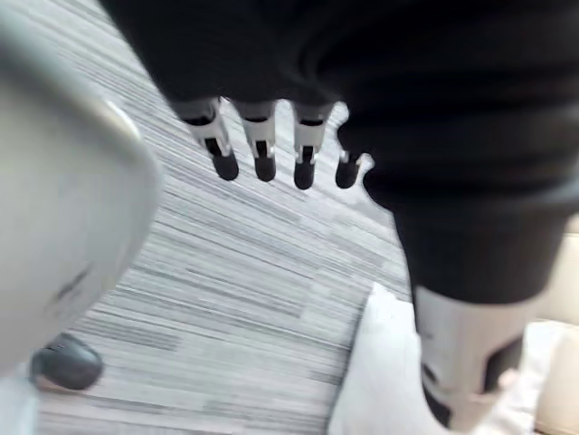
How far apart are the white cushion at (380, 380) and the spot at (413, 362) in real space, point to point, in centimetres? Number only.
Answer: 9.0
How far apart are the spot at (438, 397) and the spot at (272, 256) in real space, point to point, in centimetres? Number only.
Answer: 53.8
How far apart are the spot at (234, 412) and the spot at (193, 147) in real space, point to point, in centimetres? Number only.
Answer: 56.5
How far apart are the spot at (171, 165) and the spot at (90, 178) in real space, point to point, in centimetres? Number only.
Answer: 43.3
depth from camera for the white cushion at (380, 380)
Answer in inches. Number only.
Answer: 23.9
